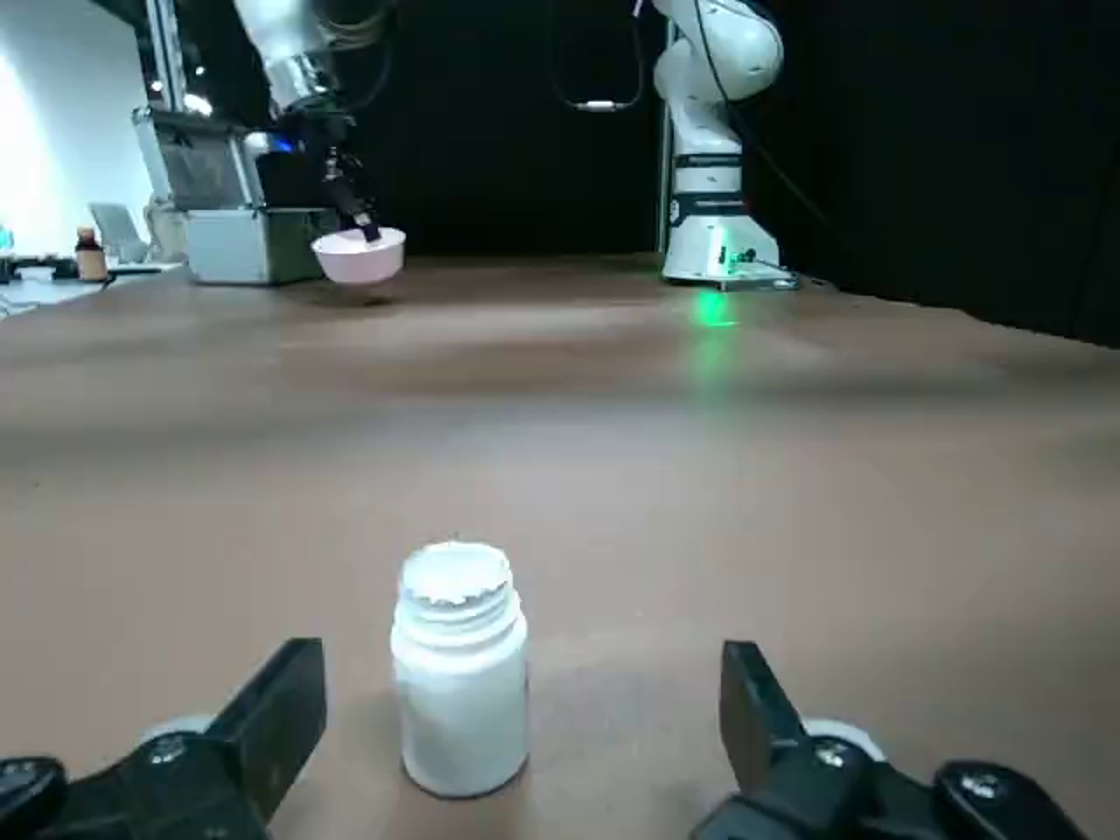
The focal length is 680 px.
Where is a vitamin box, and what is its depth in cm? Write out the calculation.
Position in the image: (462, 674)
Edge pixels: (460, 541), (460, 797)
Apparent size = 797 − 541 = 256 px
Actual size ≈ 6.1 cm
Depth = focal length × actual size ÷ apparent size = 680 × 6.1 ÷ 256 = 16.2 cm
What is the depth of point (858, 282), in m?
1.052
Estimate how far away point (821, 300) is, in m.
0.981
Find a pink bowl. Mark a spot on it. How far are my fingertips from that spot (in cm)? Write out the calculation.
Where the fingertips would meet: pixel (527, 649), depth ≈ 15.6 cm
Pink bowl: pixel (359, 258), depth ≈ 84.8 cm
Ahead = object depth − fingertip depth = 84.8 − 15.6 = 69.2 cm
Right of the fingertips ≈ -24.6 cm
Down from the fingertips ≈ -26.5 cm
Straight-line distance = √(ahead² + right² + down²) = √(69.2² + (-24.6)² + (-26.5)²) = 78.1 cm
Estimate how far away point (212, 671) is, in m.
0.208
